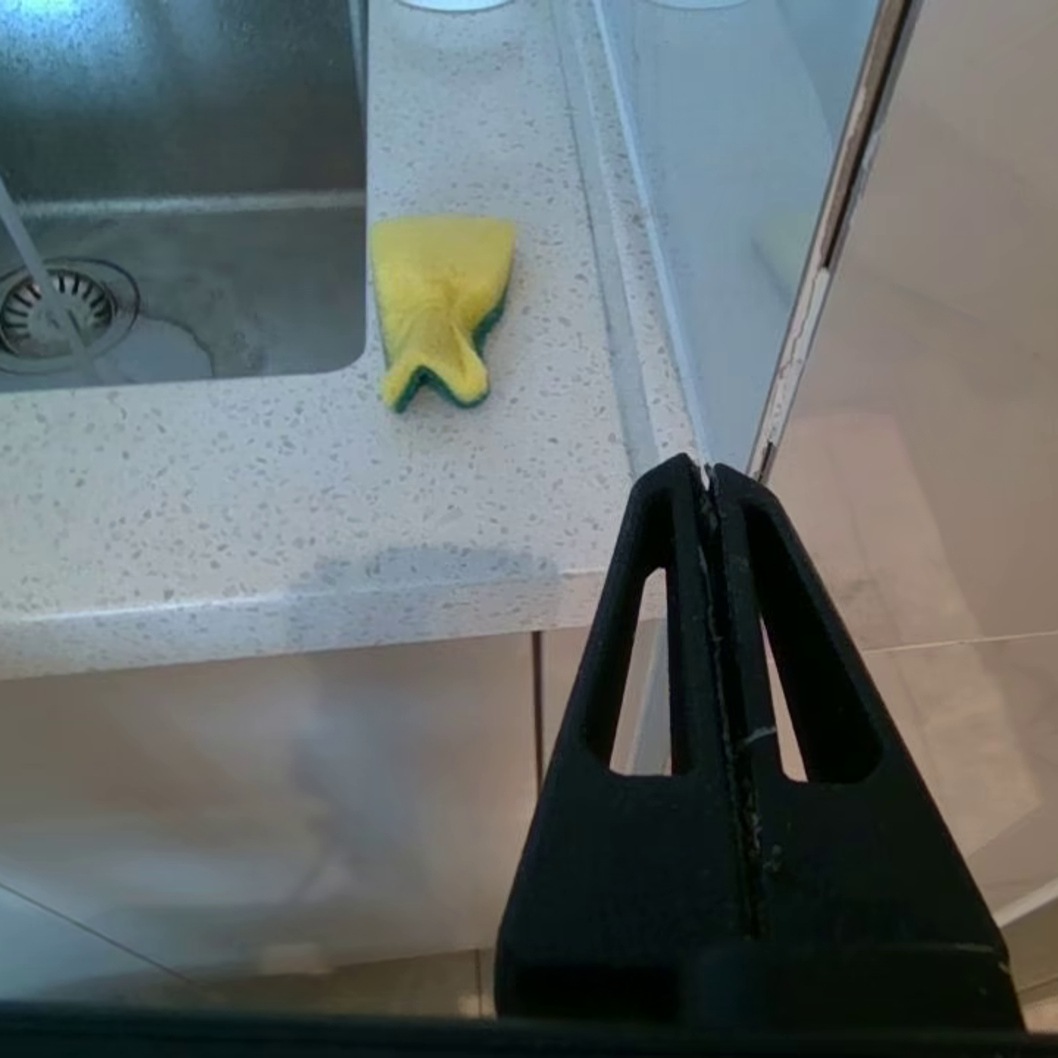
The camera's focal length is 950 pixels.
Where along the depth axis is the sponge, counting from the camera (mm)?
386

Looking at the sponge, how wide is it (mm)?
48

